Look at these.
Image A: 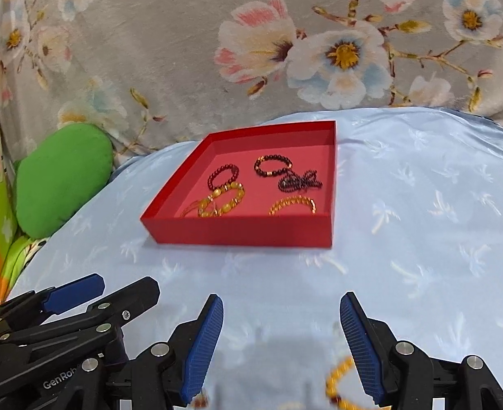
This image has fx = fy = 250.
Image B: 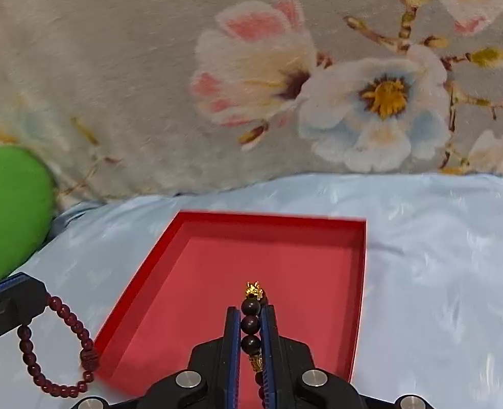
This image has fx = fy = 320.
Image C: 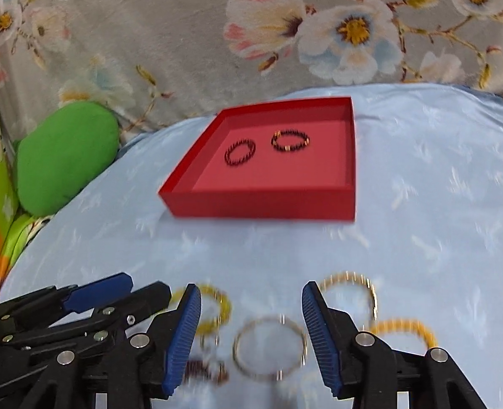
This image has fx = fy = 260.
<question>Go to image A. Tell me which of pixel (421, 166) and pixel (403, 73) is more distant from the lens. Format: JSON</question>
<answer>{"answer": "pixel (403, 73)"}</answer>
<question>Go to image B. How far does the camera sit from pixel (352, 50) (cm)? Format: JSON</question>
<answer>{"answer_cm": 34.6}</answer>
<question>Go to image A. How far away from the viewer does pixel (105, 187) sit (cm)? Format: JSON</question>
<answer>{"answer_cm": 56.8}</answer>
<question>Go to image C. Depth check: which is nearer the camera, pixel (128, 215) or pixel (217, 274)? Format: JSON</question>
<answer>{"answer": "pixel (217, 274)"}</answer>
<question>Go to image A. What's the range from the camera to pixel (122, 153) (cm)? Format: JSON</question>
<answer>{"answer_cm": 70.2}</answer>
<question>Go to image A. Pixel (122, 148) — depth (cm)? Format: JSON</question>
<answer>{"answer_cm": 68.7}</answer>
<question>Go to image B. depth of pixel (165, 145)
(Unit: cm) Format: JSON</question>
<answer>{"answer_cm": 50.2}</answer>
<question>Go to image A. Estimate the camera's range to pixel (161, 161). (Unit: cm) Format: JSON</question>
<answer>{"answer_cm": 54.5}</answer>
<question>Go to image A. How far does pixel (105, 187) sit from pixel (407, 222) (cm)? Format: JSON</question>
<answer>{"answer_cm": 64.0}</answer>
